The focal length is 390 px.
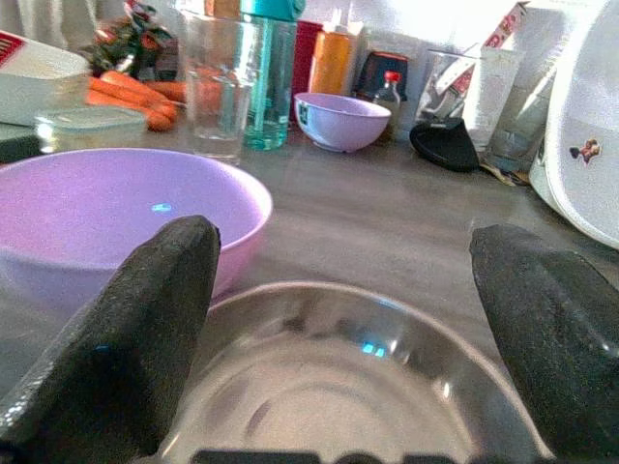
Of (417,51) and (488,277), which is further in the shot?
(417,51)

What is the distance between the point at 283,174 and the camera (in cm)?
44.4

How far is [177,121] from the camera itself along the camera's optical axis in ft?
1.800

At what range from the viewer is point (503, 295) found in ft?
0.277

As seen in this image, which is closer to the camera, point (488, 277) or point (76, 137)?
point (488, 277)

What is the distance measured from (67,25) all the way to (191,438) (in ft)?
3.093

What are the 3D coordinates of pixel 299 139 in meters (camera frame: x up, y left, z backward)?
(0.132, 0.014, -0.583)

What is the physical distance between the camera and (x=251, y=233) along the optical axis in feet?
0.576

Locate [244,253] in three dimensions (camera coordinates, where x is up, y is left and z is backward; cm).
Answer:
(-1.2, 2.9, -17.7)

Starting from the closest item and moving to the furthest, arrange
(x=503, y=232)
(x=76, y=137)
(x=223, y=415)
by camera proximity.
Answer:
(x=503, y=232) < (x=223, y=415) < (x=76, y=137)

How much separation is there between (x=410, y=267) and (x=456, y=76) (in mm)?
410

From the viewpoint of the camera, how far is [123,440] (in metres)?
0.062

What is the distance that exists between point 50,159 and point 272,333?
0.522ft

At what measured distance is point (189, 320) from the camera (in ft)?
0.259

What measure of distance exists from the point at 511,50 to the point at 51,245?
0.601 meters

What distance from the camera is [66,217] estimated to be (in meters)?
0.217

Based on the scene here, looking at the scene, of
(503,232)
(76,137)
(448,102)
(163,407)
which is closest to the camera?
(163,407)

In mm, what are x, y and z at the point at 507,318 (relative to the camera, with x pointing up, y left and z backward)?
(-19, -42, -83)

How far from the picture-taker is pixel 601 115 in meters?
0.380

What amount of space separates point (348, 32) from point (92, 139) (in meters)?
0.427

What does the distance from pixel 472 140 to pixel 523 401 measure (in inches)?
22.60

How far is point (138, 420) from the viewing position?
6.3 centimetres

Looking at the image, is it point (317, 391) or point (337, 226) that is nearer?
point (317, 391)
